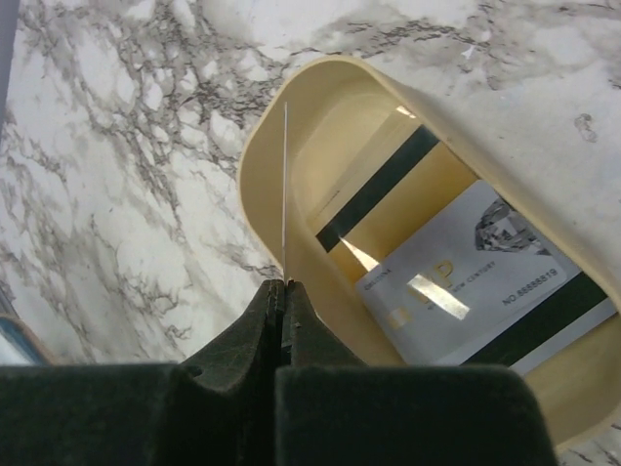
Question: How far is point (269, 73) to the oval tan plastic tray at (344, 126)?
Answer: around 7.3 centimeters

Question: How far is point (463, 177) to point (82, 149)?
Answer: around 37.2 centimeters

Question: How far is point (539, 195) to point (440, 166)?
Answer: around 4.4 centimeters

Question: How far is point (245, 61) to point (526, 241)?
Answer: around 20.5 centimeters

Question: Let me know whether the oval tan plastic tray at (344, 126) is farther from the camera than 10 centimeters. Reply YES or NO.
Answer: YES

Question: Point (526, 241) and point (269, 73): which one is nearer to the camera?
Answer: point (526, 241)

Question: Verify: point (245, 61) has smaller depth from the camera than point (440, 166). Reply YES or NO.
Answer: NO

